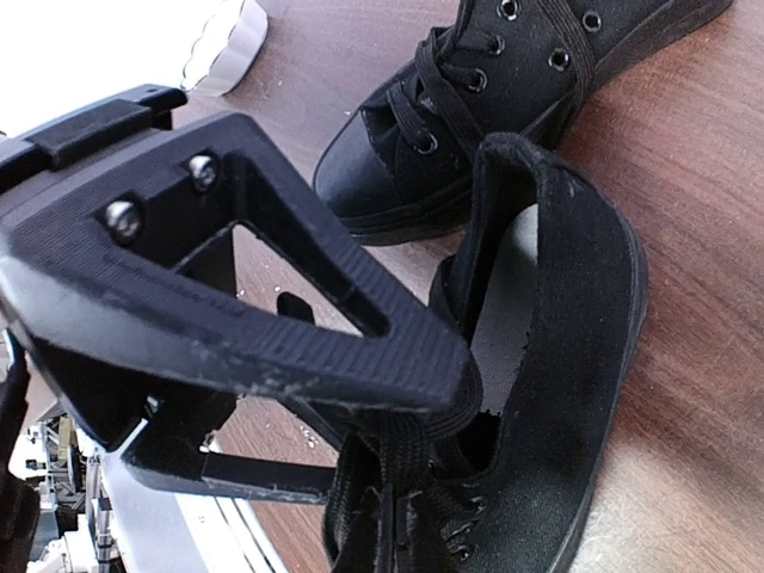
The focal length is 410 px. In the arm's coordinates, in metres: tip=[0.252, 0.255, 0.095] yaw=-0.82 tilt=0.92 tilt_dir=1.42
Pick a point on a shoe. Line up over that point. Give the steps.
Shoe: at (518, 65)
Spot straight below the gripper: (452, 479)
Gap right in the picture ≈ 0.035 m
Gap up in the picture ≈ 0.141 m
Picture right, in the arm's axes = (cos(yaw), sin(yaw)) = (cos(-0.82), sin(-0.82)) = (0.682, -0.731)
Picture up, in the arm's axes = (-sin(yaw), cos(yaw)) = (0.731, 0.682)
Move = gap right × picture right + gap up × picture up = 0.035 × (0.682, -0.731) + 0.141 × (0.731, 0.682) = (0.127, 0.071) m
Target = tip + move = (0.252, 0.255) + (0.127, 0.071) = (0.379, 0.326) m
Distance to move = √(0.127² + 0.071²) = 0.145 m
Already lined up (within 0.02 m)? 0.145 ≥ 0.02, so no
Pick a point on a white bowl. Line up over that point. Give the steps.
White bowl: at (232, 38)
Spot straight below the gripper: (452, 479)
Gap right in the picture ≈ -0.229 m
Gap up in the picture ≈ 0.366 m
Picture right, in the arm's axes = (cos(yaw), sin(yaw)) = (cos(-0.82), sin(-0.82)) = (0.682, -0.731)
Picture up, in the arm's axes = (-sin(yaw), cos(yaw)) = (0.731, 0.682)
Move = gap right × picture right + gap up × picture up = -0.229 × (0.682, -0.731) + 0.366 × (0.731, 0.682) = (0.111, 0.417) m
Target = tip + move = (0.252, 0.255) + (0.111, 0.417) = (0.363, 0.672) m
Distance to move = √(0.111² + 0.417²) = 0.432 m
Already lined up (within 0.02 m)? 0.432 ≥ 0.02, so no
